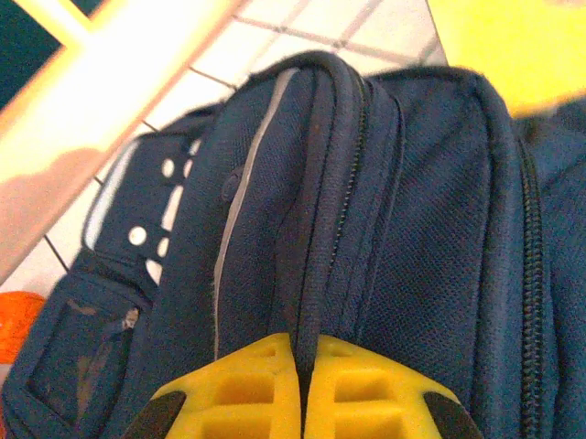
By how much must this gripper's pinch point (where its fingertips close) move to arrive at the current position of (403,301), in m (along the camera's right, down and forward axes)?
(0.028, -0.013, 0.001)

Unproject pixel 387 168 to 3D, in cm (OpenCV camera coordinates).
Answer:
(2.8, -1.5, 10.4)

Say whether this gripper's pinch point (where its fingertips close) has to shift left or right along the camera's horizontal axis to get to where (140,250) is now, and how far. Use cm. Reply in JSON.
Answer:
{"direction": "left", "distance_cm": 12.7}

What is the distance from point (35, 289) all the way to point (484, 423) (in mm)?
506

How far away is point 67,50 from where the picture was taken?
43.3cm

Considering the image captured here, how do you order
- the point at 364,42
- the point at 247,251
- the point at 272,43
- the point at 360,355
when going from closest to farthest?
the point at 360,355 < the point at 247,251 < the point at 364,42 < the point at 272,43

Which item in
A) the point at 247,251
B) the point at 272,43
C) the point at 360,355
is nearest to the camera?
the point at 360,355

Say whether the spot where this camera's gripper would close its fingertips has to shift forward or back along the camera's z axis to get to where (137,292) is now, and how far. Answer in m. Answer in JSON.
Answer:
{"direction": "forward", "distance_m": 0.197}

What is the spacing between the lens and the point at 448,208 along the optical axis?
0.323 ft

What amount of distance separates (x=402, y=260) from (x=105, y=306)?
270 mm

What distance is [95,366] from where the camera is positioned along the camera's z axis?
273mm

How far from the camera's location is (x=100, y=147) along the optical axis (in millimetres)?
506

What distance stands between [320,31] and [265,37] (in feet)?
0.264

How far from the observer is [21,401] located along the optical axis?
0.939ft

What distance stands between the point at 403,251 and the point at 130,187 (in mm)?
282

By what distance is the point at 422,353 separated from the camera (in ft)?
0.286

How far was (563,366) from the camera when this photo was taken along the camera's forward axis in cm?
9.4

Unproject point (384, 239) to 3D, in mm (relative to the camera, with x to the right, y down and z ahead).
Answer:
(26, 5, 101)

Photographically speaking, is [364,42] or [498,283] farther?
[364,42]

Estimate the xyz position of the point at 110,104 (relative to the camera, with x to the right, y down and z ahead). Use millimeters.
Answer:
(-248, -160, 492)

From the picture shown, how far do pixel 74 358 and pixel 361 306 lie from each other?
0.918 feet

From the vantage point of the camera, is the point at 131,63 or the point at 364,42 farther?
the point at 131,63

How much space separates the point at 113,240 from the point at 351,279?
27.1 centimetres

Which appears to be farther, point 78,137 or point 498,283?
point 78,137

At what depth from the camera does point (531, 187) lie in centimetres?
9.7

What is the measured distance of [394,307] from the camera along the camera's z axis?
3.76 inches

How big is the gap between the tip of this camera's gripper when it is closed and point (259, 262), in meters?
0.034
